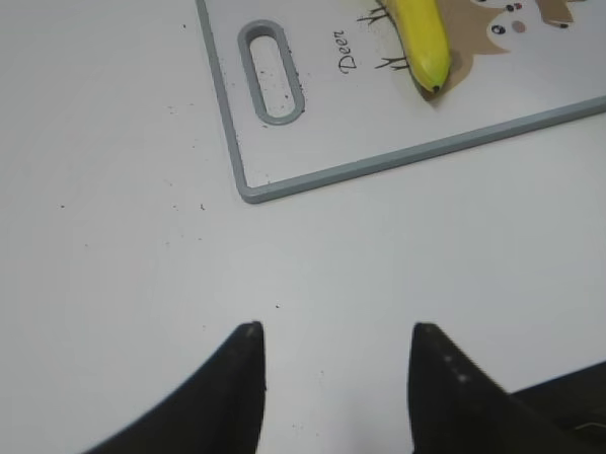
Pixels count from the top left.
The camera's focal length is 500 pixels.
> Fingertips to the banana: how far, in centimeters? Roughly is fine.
34
